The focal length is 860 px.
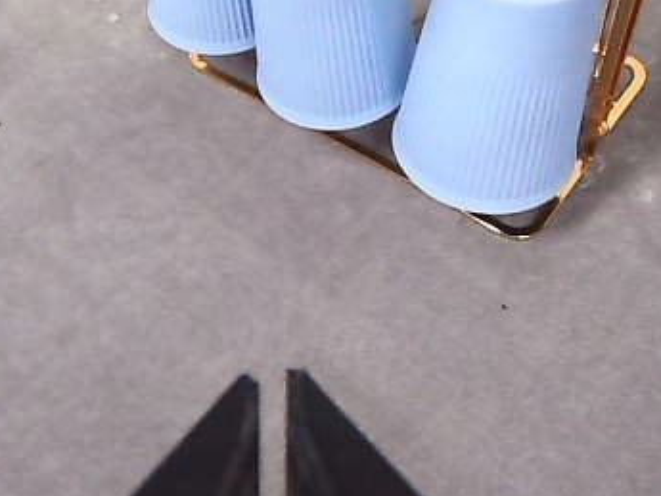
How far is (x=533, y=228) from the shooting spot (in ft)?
1.386

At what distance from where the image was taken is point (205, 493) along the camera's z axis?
88mm

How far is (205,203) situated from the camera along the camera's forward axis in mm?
448

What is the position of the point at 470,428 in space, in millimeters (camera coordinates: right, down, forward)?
(59, 76, 378)

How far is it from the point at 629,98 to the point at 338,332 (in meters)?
0.197

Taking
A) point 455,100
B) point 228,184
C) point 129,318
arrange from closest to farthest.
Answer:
point 455,100, point 129,318, point 228,184

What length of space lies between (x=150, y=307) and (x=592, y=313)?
206 mm

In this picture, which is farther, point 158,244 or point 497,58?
point 158,244

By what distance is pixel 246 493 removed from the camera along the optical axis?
103 mm

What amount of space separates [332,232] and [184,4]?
0.134 meters

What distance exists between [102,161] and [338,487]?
1.331ft

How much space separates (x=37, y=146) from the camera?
47.8cm

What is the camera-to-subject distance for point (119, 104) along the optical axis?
489 millimetres

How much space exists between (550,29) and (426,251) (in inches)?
5.56

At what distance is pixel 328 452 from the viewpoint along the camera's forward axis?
3.85 inches

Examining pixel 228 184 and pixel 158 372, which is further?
pixel 228 184

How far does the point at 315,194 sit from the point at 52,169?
149 millimetres

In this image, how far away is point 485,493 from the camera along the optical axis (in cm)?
36.5

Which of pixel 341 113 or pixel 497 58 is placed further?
pixel 341 113

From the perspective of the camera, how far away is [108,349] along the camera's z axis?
1.348 ft

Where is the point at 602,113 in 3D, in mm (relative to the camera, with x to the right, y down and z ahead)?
(130, -65, 423)

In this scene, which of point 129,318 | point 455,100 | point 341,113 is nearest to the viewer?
point 455,100

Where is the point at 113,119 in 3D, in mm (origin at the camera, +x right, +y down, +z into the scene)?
(-124, -73, 483)
